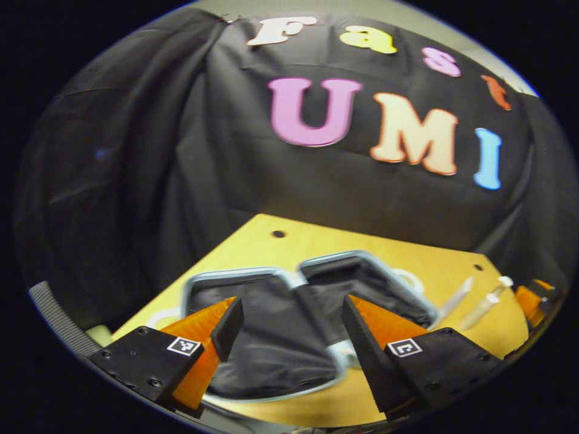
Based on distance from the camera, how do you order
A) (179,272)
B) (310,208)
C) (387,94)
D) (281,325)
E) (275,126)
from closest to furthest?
1. (281,325)
2. (387,94)
3. (275,126)
4. (310,208)
5. (179,272)

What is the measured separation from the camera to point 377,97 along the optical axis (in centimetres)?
48.1

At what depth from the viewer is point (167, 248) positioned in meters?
0.792

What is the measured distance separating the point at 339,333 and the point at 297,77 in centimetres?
82.8

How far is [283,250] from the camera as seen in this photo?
58.1 cm

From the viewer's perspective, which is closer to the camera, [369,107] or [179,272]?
[369,107]

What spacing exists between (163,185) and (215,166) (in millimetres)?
257

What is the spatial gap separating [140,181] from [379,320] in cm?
84.8

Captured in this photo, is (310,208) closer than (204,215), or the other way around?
(310,208)

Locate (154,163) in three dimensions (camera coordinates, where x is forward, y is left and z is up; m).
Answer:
(0.622, 0.553, 0.253)

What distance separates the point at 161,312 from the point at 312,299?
0.303 m

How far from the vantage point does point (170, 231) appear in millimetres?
791

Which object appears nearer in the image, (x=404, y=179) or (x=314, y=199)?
(x=404, y=179)

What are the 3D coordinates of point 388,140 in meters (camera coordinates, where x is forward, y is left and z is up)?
(0.543, -0.332, 0.298)

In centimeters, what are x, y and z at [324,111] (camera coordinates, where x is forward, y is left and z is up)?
(55.9, -11.5, 41.0)

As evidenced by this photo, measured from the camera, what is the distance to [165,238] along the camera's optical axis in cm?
77.1

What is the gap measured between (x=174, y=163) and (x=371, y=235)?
90.7 cm

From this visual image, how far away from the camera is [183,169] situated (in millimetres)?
757

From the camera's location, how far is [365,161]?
605 mm

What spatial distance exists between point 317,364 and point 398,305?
0.818 feet

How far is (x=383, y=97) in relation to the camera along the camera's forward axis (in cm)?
47.6

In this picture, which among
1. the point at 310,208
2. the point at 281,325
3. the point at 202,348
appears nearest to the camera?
the point at 202,348

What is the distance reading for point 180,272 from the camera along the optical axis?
0.883m
